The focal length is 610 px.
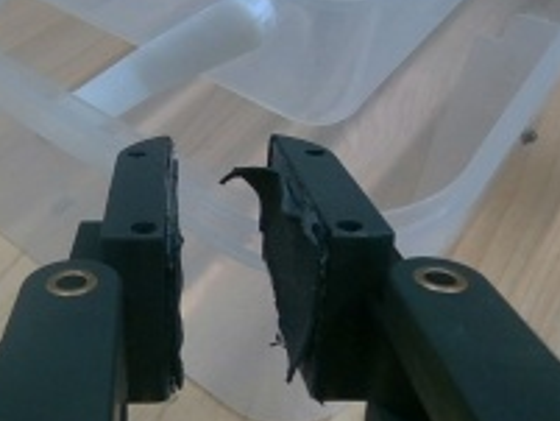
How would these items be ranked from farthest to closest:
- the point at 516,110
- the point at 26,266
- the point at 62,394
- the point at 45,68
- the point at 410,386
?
the point at 45,68 → the point at 26,266 → the point at 516,110 → the point at 410,386 → the point at 62,394

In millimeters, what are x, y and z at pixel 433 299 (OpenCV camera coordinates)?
(18, 11, 77)

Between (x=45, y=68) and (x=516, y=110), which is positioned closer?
(x=516, y=110)

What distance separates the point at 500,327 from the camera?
72mm

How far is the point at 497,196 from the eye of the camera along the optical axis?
267mm

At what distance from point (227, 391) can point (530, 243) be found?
135 millimetres

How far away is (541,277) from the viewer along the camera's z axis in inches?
9.54

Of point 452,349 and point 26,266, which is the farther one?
point 26,266

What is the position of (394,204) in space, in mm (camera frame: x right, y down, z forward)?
(45, -2, 257)

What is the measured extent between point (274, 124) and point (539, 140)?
118 mm

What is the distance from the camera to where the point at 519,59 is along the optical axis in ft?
0.548

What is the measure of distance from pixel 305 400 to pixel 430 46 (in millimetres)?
211

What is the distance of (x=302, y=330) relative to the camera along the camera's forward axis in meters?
0.094

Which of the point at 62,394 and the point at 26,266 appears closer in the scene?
the point at 62,394

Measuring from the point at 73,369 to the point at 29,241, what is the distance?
17.4 centimetres

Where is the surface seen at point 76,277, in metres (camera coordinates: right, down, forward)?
(-0.027, 0.009, 0.076)

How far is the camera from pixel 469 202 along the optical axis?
120 millimetres

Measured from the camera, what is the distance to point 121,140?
124 mm

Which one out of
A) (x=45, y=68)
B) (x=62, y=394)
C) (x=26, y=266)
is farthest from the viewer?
(x=45, y=68)

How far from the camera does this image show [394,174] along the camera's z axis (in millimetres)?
268

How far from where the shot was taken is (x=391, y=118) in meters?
0.292

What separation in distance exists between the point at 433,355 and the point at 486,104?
0.413 feet

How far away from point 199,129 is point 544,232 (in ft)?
0.487
